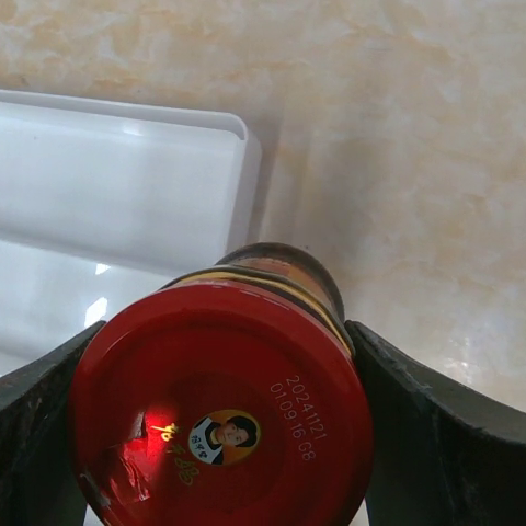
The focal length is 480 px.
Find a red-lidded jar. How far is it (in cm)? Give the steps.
Location: (220, 416)
Endpoints: (72, 384), (359, 384)
Size in the image = 359 − 72 = 287 px
Real size ≈ 6.0 cm
Depth = focal length × real size / size in the image = 480 × 6.0 / 287 = 10.0 cm
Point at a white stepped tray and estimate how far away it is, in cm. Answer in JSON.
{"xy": [27, 205], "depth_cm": 31.4}
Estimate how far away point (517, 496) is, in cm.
5.7
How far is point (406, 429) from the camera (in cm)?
9.4
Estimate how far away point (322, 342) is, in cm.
9.5
